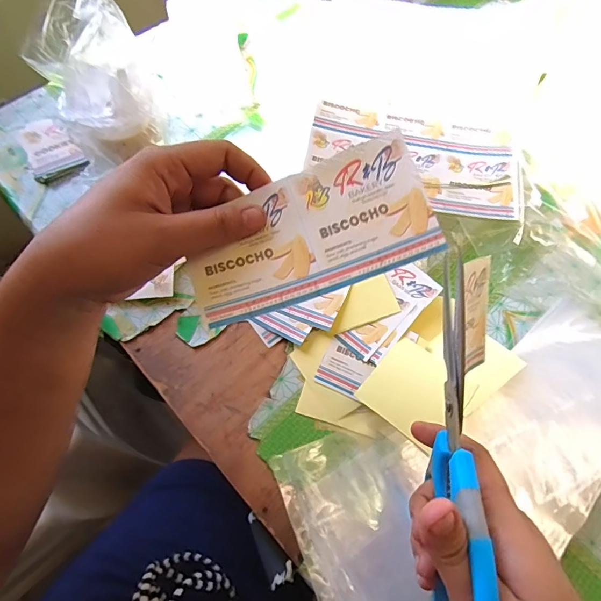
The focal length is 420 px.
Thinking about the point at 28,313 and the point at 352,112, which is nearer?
the point at 28,313

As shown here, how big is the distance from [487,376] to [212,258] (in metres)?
0.24

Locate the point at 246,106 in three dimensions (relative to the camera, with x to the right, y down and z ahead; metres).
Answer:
(-0.064, -0.232, 0.498)

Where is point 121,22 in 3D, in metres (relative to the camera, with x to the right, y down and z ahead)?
(-0.133, -0.207, 0.311)

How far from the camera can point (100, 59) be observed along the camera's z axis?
32.2cm

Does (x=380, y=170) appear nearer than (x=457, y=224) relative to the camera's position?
Yes

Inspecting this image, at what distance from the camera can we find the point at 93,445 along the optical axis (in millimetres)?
470

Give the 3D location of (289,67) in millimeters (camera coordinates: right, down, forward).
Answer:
(-14, -300, 538)

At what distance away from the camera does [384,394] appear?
13.28 inches

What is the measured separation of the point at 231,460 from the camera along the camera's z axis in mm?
333

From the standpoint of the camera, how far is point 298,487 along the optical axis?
299mm

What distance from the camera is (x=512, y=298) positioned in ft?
1.31

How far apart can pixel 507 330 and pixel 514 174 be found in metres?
0.15

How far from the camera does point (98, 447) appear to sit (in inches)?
18.74

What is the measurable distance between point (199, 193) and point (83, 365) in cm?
12.9

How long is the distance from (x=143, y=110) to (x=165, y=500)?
35.5 centimetres

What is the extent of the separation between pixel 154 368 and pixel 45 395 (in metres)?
0.12

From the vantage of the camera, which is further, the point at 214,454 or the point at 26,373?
the point at 214,454

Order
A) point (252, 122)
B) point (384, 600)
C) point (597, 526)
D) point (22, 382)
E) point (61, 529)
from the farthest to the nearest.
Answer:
point (252, 122) → point (61, 529) → point (597, 526) → point (384, 600) → point (22, 382)

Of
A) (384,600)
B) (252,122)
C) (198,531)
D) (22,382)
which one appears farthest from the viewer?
(252,122)

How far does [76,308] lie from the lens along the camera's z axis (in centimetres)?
22.2

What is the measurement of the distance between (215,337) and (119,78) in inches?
8.72

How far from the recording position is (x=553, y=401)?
12.90 inches
